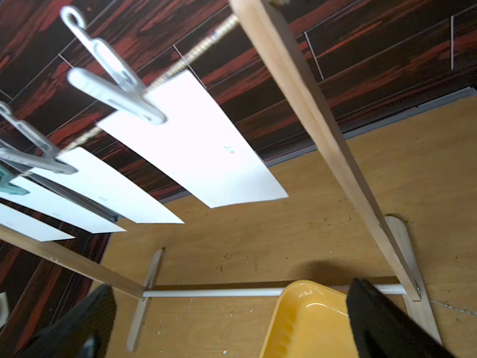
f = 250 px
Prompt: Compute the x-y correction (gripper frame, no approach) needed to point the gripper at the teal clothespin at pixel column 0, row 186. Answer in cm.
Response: left: 26.1cm / down: 6.8cm

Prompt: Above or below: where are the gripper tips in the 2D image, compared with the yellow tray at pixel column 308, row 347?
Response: above

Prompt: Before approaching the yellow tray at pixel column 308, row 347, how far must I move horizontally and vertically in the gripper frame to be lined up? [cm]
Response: right: 12.7cm / down: 34.6cm

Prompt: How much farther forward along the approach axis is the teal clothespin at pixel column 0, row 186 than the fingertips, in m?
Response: 0.173m

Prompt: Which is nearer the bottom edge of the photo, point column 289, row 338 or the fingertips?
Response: point column 289, row 338

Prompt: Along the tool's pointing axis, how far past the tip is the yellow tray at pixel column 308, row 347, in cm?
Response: 16.4cm

